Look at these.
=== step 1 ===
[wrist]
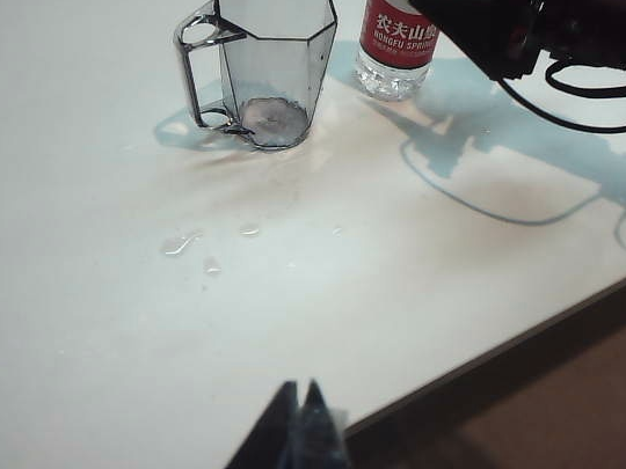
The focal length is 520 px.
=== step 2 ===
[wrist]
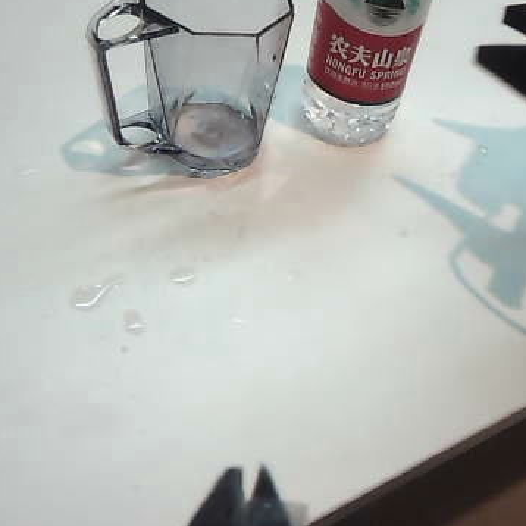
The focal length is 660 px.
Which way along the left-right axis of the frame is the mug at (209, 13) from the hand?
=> left
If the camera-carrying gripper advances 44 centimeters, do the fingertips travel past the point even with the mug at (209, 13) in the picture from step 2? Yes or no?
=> Yes
